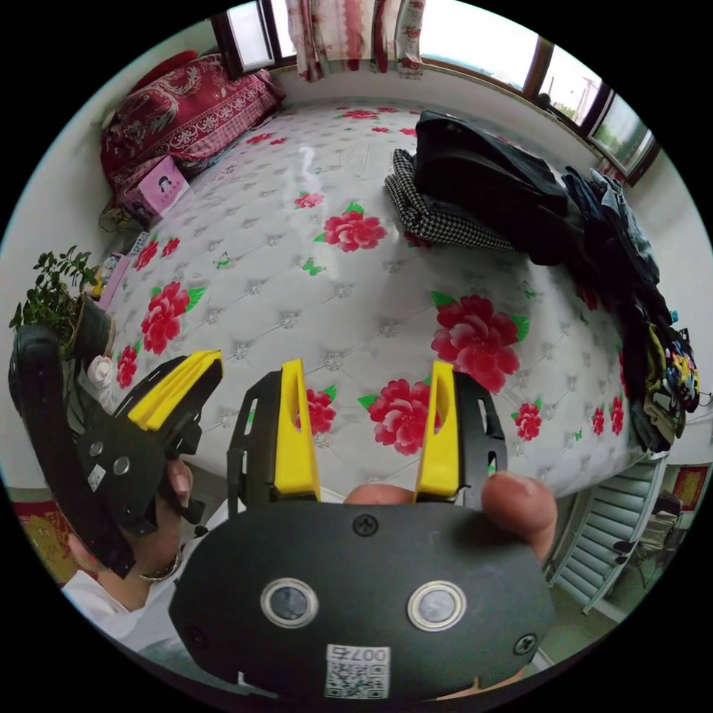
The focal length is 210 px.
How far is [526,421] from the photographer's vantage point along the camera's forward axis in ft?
1.075

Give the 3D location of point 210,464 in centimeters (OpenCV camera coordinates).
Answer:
(-29.9, 20.6, 33.2)

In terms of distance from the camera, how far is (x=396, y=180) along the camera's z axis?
0.420 metres

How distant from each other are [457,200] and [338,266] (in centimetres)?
28.0

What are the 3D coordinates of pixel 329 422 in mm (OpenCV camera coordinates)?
(-48, 101, 346)

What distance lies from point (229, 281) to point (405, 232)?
432 mm

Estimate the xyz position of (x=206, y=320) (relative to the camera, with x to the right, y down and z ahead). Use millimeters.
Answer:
(-344, -98, 397)

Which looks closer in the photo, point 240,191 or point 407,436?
point 407,436

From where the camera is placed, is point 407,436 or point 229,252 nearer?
point 407,436

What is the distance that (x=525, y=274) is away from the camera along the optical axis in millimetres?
398

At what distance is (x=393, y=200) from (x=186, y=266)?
1.988 ft

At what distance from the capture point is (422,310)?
0.383 meters

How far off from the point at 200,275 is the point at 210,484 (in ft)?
1.656

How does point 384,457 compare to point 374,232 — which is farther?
point 374,232

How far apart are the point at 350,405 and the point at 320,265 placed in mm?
295

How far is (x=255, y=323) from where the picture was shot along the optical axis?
0.390 m

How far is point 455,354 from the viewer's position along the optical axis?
363 millimetres

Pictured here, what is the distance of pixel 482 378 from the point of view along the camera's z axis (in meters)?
0.351

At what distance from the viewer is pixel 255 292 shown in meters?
0.405

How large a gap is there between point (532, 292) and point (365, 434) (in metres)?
0.514

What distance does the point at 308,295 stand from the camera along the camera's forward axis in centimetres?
39.8
